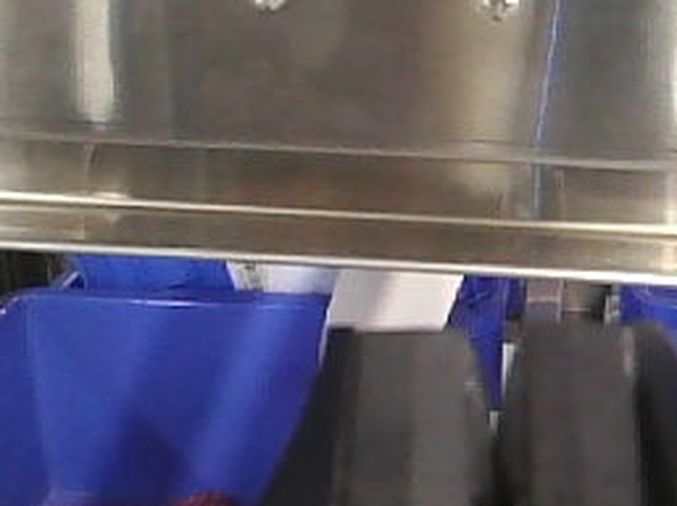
Of the point at (633, 336) and the point at (162, 90), the more remote from the camera is the point at (162, 90).
In the real scene, the point at (646, 14) and the point at (483, 98) are separated by 4.5 centimetres, point to point.
Ranking the point at (433, 454) and the point at (483, 98) by depth, the farther comes out as the point at (483, 98).
Relative to the camera, the point at (109, 72) sits at a depth of 33.4 centimetres.
